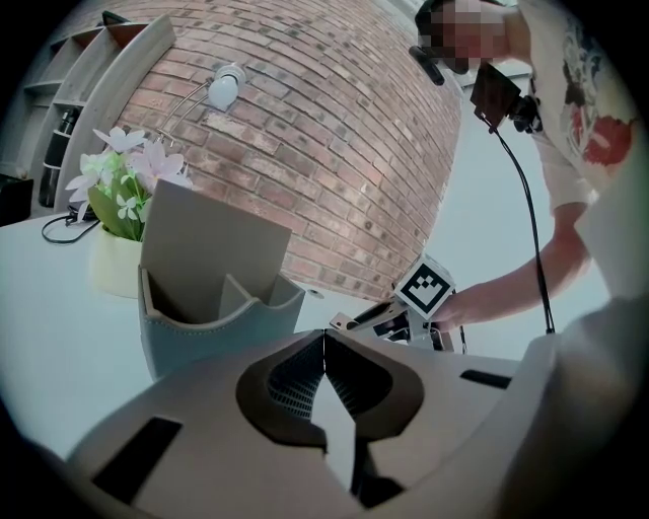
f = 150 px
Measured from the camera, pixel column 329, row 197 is 47.9 centimetres away.
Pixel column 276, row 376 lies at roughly 5.9 centimetres from the camera.
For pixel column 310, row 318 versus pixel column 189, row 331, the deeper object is pixel column 310, row 318.
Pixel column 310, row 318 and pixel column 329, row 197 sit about 37.0 centimetres from each other.
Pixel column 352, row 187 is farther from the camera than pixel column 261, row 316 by 37.6 centimetres.
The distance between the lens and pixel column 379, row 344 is 8.4 centimetres.
